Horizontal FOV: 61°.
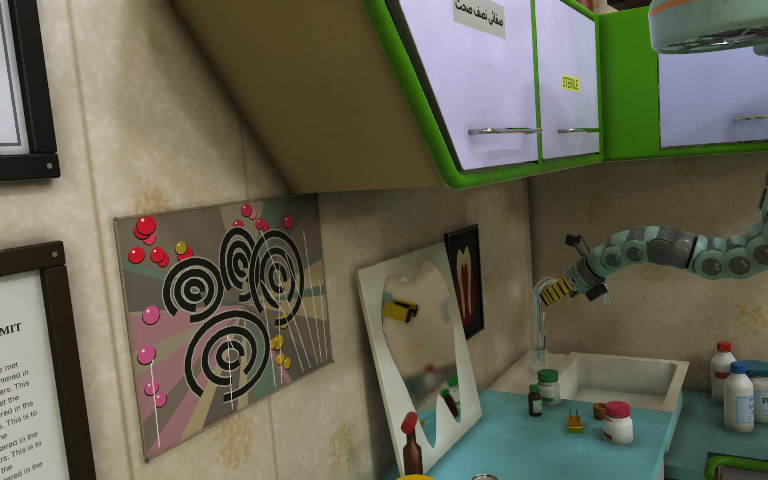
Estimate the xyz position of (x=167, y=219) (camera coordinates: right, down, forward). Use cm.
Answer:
(-27.4, -2.6, 81.9)

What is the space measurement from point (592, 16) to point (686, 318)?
91.2 centimetres

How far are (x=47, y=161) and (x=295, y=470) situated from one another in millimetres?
621

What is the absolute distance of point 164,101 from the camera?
32.21 inches

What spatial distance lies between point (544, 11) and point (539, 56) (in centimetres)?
9.7

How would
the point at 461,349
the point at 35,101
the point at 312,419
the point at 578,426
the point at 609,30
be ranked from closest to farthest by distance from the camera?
the point at 35,101
the point at 312,419
the point at 578,426
the point at 461,349
the point at 609,30

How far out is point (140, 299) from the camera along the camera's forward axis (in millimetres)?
783

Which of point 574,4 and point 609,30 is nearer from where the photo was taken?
point 574,4

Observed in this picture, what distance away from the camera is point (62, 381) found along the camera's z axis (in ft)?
2.23

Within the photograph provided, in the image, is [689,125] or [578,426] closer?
[578,426]

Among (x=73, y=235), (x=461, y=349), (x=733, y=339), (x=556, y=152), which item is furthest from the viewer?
(x=733, y=339)

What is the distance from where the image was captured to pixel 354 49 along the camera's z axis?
2.551 ft

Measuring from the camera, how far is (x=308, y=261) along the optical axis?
1.07 metres

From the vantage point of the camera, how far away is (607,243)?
136.1cm

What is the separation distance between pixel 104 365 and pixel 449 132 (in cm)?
50.5

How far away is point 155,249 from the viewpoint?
803 millimetres

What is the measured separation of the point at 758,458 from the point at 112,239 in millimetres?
1465

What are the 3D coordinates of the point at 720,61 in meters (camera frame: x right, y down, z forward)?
(0.768, -0.407, 1.478)

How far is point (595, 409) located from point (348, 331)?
63.4 centimetres

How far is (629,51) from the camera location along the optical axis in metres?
1.57

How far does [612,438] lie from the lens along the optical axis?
4.325 feet

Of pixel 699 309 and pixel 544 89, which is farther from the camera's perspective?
pixel 699 309

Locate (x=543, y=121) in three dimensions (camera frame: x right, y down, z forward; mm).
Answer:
(294, -219, 1195)
